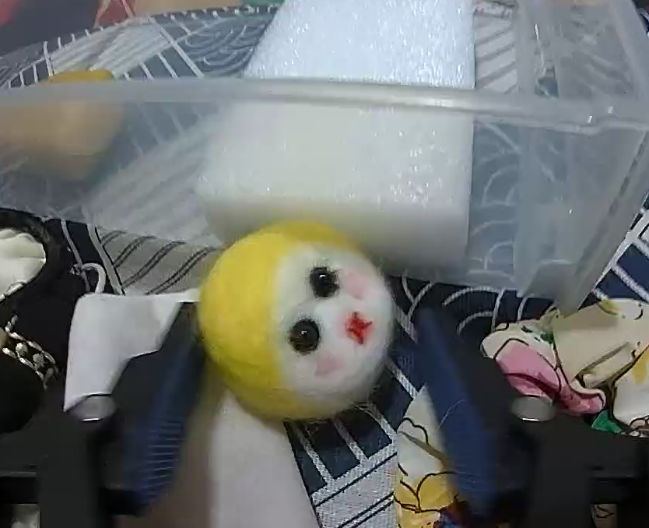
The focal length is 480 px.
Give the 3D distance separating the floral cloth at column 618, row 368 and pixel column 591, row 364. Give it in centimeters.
approx. 0.7cm
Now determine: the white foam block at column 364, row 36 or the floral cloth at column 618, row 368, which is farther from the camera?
the white foam block
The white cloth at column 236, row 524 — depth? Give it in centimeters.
approx. 9.8cm
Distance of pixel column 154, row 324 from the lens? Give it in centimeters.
approx. 12.4cm
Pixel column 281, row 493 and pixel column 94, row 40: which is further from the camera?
pixel column 94, row 40
